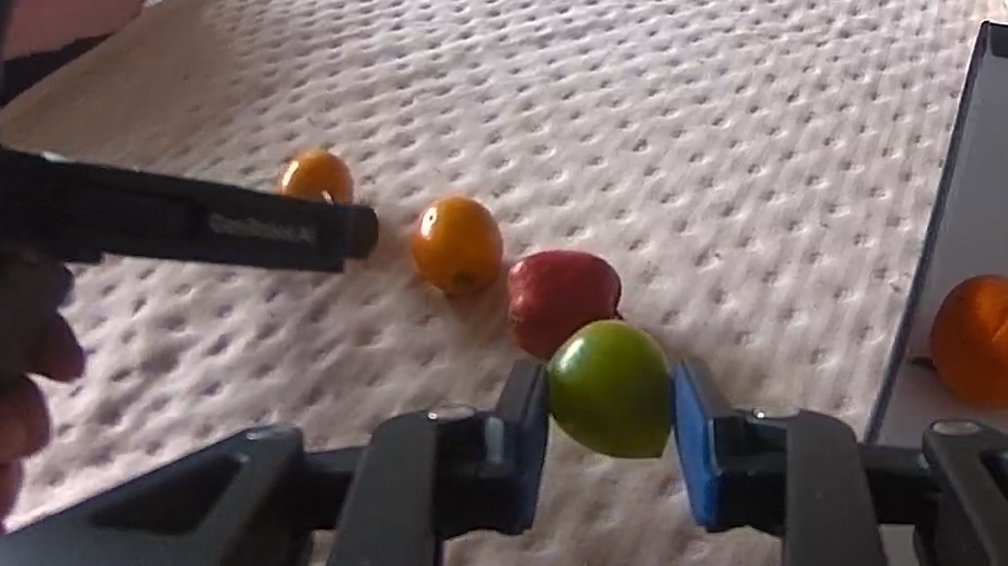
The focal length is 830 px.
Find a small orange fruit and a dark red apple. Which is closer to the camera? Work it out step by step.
Small orange fruit: pixel (996, 337), depth ≈ 20.1 cm
Dark red apple: pixel (557, 291), depth ≈ 24.4 cm
Compare the depths: 20.1 < 24.4
Closer to the camera: small orange fruit
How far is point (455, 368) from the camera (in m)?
0.26
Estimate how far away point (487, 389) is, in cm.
24.8
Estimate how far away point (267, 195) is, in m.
0.20
